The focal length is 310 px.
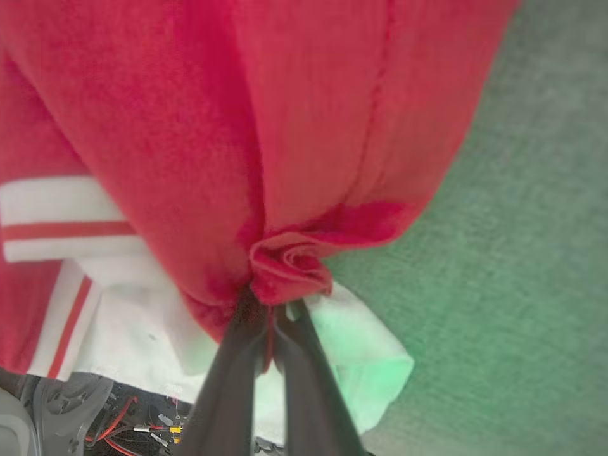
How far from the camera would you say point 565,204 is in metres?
0.084

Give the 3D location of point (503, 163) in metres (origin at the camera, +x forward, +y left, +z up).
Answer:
(0.084, -0.050, 0.016)

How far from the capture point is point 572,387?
0.345 feet

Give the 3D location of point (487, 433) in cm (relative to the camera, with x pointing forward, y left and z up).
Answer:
(12.1, -6.8, -7.6)

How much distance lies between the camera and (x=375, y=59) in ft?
0.212

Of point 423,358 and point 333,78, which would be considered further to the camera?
point 423,358

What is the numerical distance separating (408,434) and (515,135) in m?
0.119

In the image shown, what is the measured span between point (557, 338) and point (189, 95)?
12.3cm

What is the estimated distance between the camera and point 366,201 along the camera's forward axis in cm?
8.6

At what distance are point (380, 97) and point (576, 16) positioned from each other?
0.044 meters

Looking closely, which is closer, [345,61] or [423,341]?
[345,61]

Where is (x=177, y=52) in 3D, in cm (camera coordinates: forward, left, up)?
(6.4, 2.7, 3.8)

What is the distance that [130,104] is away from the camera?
6.8 centimetres

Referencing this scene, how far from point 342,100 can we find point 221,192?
3.7cm

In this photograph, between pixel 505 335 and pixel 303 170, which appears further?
pixel 505 335

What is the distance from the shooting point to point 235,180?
0.080m

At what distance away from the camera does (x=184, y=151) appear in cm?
7.3

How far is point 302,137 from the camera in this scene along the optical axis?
0.070m

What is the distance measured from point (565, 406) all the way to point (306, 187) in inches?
4.47

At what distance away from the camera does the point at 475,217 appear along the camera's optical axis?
91 mm
